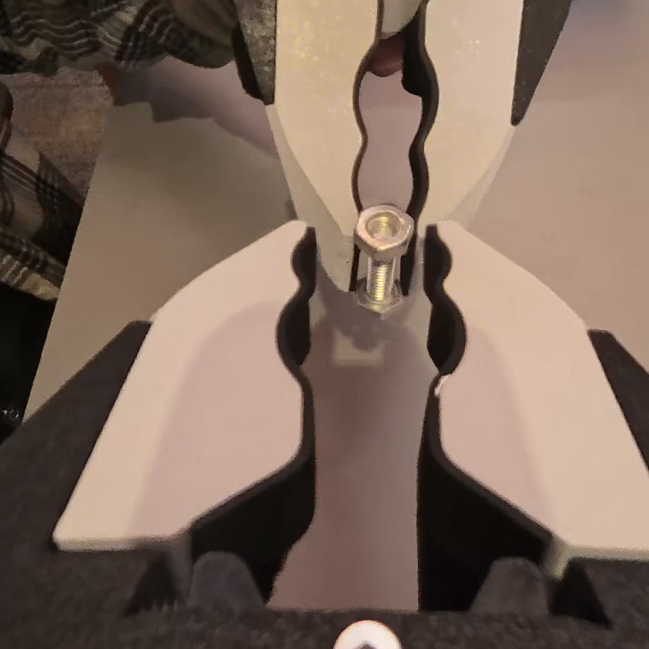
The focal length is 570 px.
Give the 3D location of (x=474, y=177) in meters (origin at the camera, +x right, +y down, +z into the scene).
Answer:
(0.042, -0.041, 0.149)

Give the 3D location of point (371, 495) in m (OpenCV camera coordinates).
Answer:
(0.026, 0.082, 0.289)

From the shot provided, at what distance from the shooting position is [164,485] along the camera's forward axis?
72mm

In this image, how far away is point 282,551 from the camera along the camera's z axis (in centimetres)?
8.0

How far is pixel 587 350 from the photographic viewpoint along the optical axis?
0.09 metres

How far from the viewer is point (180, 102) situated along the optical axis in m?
0.40

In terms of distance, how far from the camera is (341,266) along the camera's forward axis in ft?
0.53

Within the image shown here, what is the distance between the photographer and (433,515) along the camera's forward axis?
7.7 centimetres

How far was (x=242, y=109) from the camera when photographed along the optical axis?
1.287ft

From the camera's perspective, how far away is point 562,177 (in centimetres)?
34.1

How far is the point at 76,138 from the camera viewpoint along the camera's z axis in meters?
1.32

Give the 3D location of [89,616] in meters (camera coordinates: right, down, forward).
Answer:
(-0.022, 0.028, 0.061)
